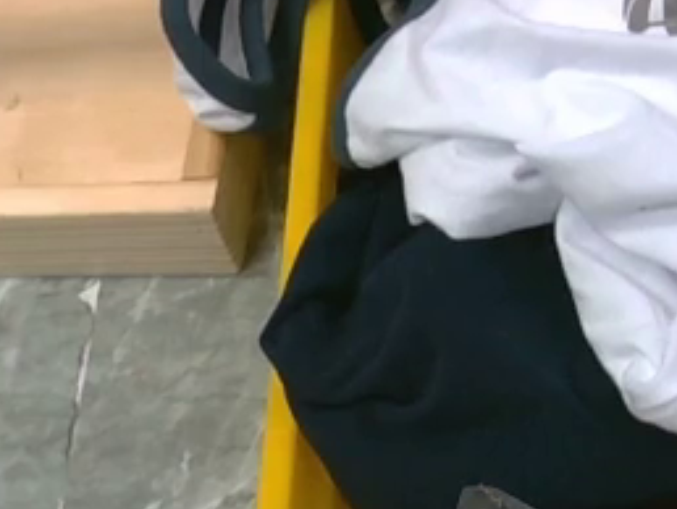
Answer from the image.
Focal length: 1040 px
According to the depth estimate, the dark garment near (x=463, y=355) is 0.318 metres from the camera.
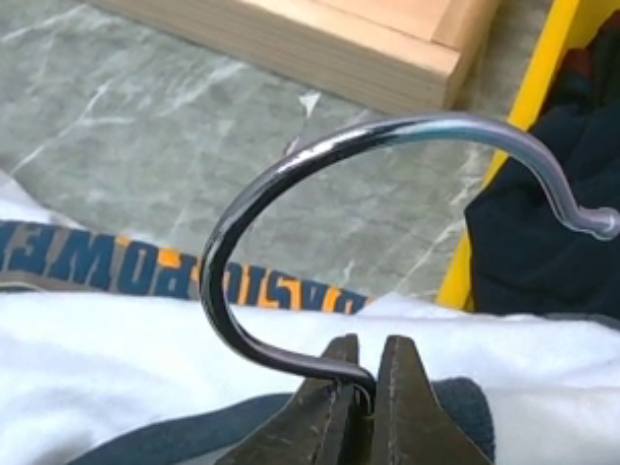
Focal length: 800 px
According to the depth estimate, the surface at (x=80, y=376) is 0.274 metres from the camera.
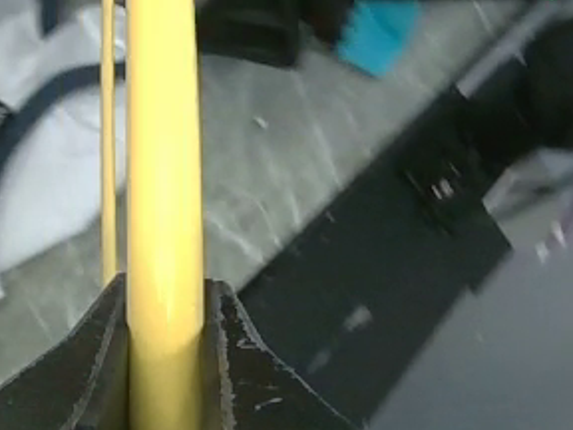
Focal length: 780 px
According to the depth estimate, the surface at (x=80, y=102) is 0.453 metres from the camera.
